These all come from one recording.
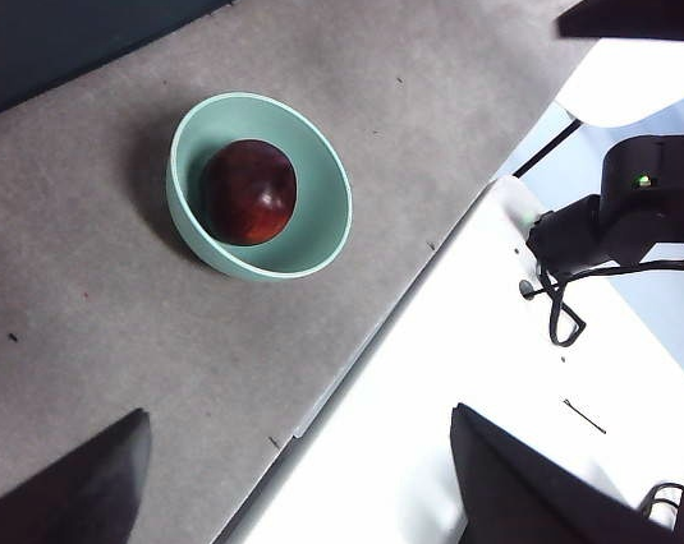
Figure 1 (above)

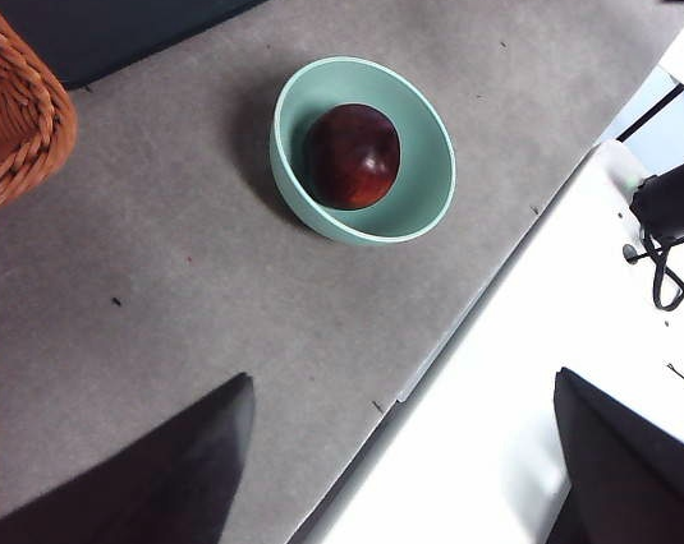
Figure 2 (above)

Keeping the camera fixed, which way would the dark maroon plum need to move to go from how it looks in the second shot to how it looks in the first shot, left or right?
Left
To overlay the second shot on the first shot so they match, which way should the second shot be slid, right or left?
Left
